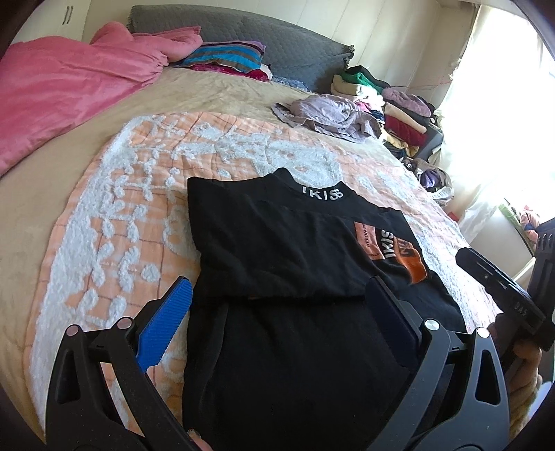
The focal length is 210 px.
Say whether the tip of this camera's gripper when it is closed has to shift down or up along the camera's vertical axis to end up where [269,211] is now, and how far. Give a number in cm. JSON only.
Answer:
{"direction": "up", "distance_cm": 4.7}

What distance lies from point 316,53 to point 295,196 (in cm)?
189.7

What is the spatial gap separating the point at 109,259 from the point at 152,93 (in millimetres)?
718

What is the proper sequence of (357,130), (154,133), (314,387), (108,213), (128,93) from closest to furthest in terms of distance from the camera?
(314,387), (108,213), (154,133), (128,93), (357,130)

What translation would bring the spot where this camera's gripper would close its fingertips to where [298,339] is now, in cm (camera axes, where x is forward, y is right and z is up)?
(3.8, 1.9, -6.9)

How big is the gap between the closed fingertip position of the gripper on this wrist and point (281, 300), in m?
0.076

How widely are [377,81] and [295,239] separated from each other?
6.259 ft

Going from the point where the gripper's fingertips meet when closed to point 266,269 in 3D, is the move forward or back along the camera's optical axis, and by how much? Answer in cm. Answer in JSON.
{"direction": "forward", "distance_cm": 6.8}

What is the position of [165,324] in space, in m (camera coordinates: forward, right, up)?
(0.077, -0.049, -0.046)

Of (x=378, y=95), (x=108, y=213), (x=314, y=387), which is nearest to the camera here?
(x=314, y=387)

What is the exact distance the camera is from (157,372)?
114 mm

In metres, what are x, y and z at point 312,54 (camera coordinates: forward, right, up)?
(1.472, 0.321, 1.491)

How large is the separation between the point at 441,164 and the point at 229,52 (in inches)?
78.28

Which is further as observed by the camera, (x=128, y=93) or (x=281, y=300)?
(x=128, y=93)

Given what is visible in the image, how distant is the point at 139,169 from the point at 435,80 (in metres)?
2.644

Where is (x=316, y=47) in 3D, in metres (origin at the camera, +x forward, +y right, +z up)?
(1.430, 0.361, 1.573)

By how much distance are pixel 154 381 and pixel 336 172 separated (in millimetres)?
490

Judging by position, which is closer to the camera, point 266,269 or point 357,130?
point 266,269

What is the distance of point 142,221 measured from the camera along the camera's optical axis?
0.211 meters

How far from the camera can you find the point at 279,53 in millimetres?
1432

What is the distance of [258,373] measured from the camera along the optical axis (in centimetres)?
13.4

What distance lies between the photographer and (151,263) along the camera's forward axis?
18.4 centimetres

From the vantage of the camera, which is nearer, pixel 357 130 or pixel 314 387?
pixel 314 387

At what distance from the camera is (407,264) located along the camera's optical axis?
0.914 feet

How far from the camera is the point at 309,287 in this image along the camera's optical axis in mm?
194

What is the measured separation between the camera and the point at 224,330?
0.152 m

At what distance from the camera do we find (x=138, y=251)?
18.6 centimetres
